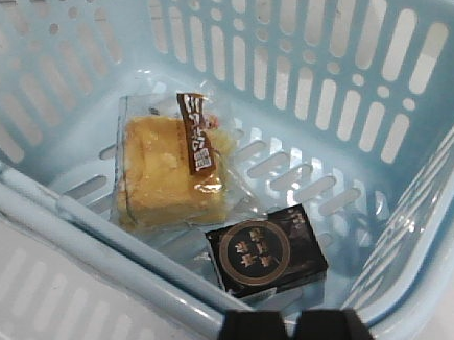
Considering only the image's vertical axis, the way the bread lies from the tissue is up.
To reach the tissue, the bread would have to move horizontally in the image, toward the right.
